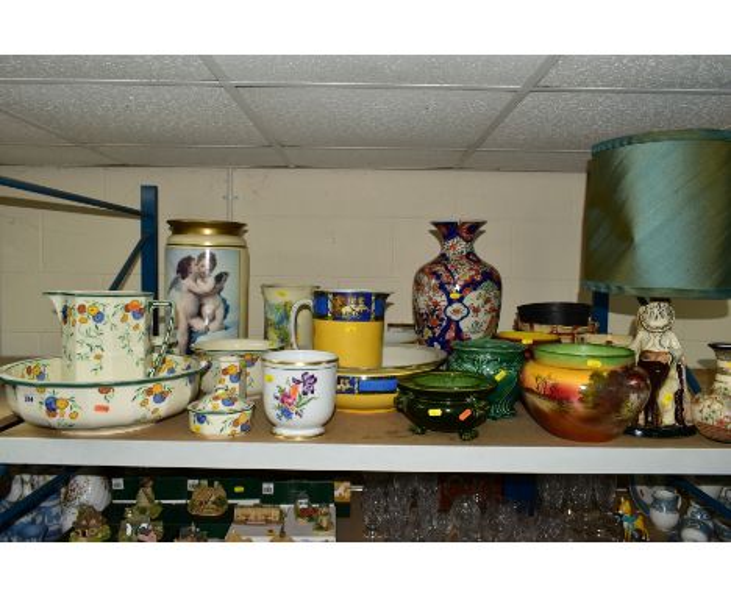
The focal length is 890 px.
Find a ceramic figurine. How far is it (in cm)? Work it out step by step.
Location: (661, 374)
Opposite edges: (655, 302), (667, 436)
Apparent size = √((667 - 655)² + (436 - 302)²) = 135 px
Real size ≈ 29.5 cm
Depth = focal length · real size / apparent size = 890 · 29.5 / 135 = 194.5 cm
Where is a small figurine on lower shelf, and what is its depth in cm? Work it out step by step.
Location: (627, 518)
Opposite edges: (624, 497), (630, 539)
Apparent size = √((630 - 624)² + (539 - 497)²) = 42 px
Real size ≈ 11.4 cm
Depth = focal length · real size / apparent size = 890 · 11.4 / 42 = 241.6 cm
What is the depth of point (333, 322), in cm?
203.1
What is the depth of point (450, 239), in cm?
235.2
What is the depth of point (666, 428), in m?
1.908
